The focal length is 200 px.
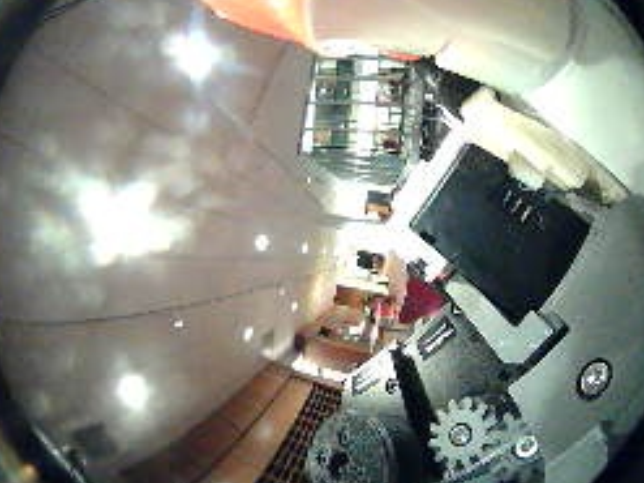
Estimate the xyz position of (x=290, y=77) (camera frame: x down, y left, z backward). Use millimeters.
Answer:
(-3262, 671, -3167)

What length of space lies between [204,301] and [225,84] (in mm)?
2969

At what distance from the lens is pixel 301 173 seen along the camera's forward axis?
443.6 centimetres

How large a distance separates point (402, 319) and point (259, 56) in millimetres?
3929

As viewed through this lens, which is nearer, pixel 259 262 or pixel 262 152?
pixel 262 152

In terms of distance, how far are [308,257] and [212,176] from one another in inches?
149.00

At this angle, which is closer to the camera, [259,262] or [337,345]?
[259,262]

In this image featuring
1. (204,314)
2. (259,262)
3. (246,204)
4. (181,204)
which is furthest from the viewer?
(259,262)

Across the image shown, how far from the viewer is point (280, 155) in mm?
3610

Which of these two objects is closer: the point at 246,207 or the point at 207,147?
the point at 207,147

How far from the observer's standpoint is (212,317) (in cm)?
272.6

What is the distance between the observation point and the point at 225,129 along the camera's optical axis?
2258 mm

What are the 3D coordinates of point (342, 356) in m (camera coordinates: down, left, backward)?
(3.332, -0.569, -5.299)

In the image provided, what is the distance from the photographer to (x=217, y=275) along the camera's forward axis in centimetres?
274.0

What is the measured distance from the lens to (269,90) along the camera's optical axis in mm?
2790

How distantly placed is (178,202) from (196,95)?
1.259 metres

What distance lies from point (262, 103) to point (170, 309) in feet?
10.762

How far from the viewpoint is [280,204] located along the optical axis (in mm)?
3948

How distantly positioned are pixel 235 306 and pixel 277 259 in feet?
4.461

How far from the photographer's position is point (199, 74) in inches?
62.20

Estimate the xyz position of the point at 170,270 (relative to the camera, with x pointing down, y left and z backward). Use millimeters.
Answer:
(359, 1757, -1977)

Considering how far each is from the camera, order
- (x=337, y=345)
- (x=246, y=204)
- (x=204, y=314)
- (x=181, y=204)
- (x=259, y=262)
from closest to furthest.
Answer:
1. (x=181, y=204)
2. (x=204, y=314)
3. (x=246, y=204)
4. (x=259, y=262)
5. (x=337, y=345)

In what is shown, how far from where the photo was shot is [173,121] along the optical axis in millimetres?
1556
